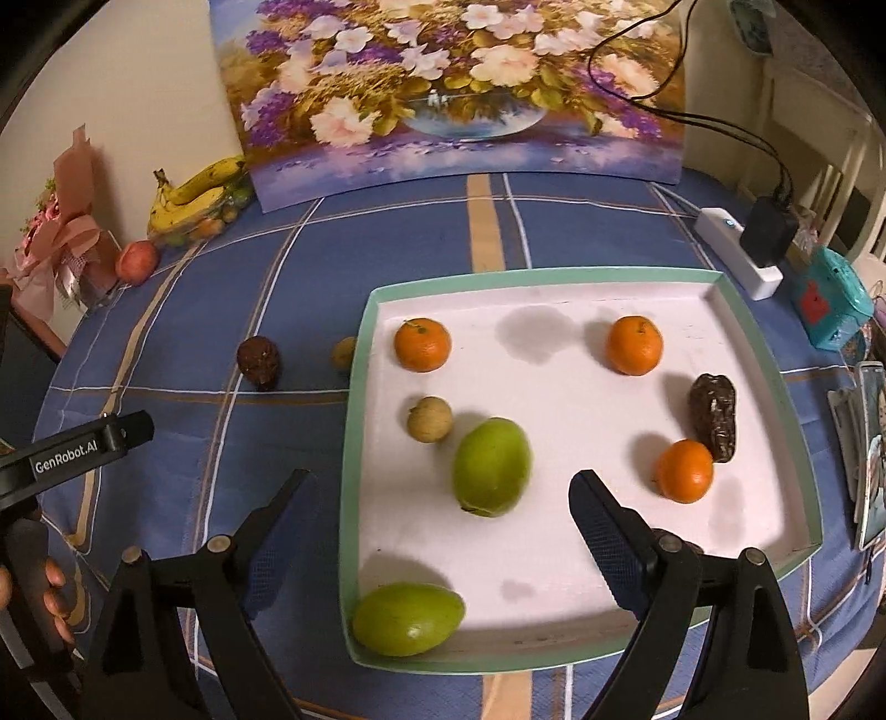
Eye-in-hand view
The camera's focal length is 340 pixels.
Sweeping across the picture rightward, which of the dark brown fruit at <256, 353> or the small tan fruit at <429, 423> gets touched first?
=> the dark brown fruit
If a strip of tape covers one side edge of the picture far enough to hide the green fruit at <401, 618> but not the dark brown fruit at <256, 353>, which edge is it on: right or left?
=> right
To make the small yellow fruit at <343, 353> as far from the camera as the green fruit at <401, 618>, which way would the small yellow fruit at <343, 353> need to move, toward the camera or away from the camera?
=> toward the camera
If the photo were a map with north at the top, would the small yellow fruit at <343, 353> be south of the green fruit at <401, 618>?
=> no
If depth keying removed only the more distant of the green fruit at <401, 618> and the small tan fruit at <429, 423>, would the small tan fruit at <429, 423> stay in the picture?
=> no
